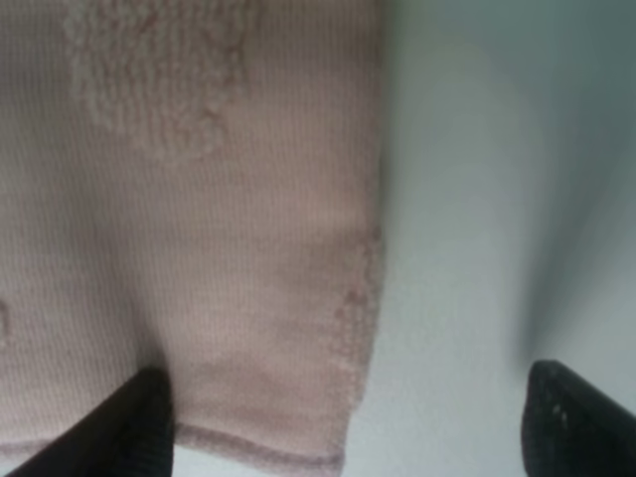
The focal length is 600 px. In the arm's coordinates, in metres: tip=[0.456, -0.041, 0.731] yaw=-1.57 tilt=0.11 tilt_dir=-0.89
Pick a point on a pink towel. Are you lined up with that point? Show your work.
Pink towel: pixel (191, 141)
Going straight down, the gripper lands at: (340, 388)
Offset right in the picture: about -0.025 m
Offset up in the picture: about 0.052 m
Picture right, in the arm's axes = (cos(yaw), sin(yaw)) = (cos(-1.57), sin(-1.57)) = (0.001, -1.000)
Picture up, in the arm's axes = (-sin(yaw), cos(yaw)) = (1.000, 0.001)
Move = offset right * picture right + offset up * picture up = -0.025 * (0.001, -1.000) + 0.052 * (1.000, 0.001) = (0.052, 0.025) m
New position = tip + move = (0.456, -0.041) + (0.052, 0.025) = (0.508, -0.016) m
Length of the move = sqrt(0.052^2 + 0.025^2) = 0.058 m
Lined up (within 0.02 m)? 0.058 >= 0.02, so no
